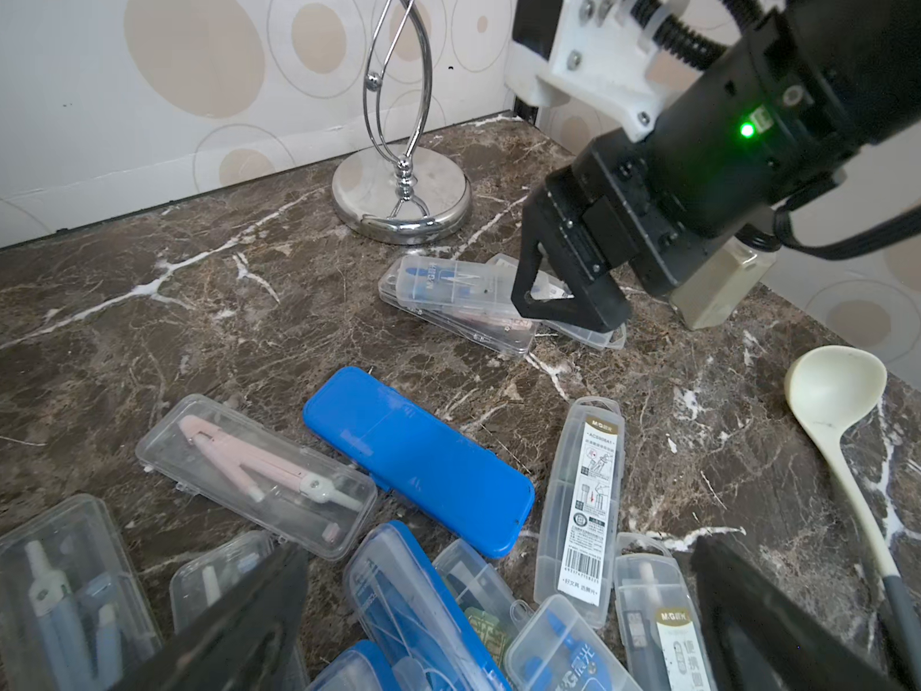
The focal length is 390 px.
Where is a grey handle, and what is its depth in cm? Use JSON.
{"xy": [910, 631], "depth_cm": 23.4}
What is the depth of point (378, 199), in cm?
38.3
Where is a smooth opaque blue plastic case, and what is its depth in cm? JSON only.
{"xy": [418, 461], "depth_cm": 24.3}
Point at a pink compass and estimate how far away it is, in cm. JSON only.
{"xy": [271, 463], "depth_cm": 23.3}
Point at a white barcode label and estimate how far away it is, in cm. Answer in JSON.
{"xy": [585, 502], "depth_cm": 24.3}
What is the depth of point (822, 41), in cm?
11.0
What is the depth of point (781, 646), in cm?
6.7
